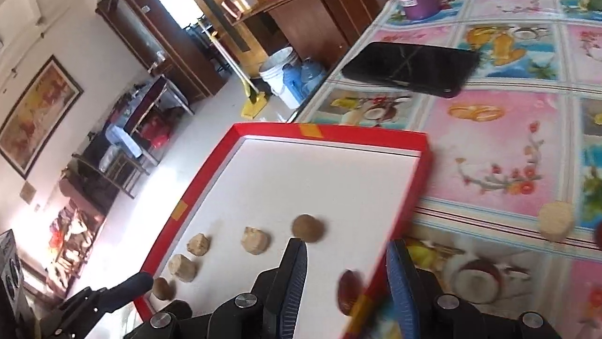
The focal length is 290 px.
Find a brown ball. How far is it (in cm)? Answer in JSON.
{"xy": [307, 228], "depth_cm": 21.6}
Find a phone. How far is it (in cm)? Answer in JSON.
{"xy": [437, 71], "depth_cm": 28.5}
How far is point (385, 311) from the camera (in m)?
0.172
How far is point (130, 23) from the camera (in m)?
3.160
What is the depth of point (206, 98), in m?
3.499
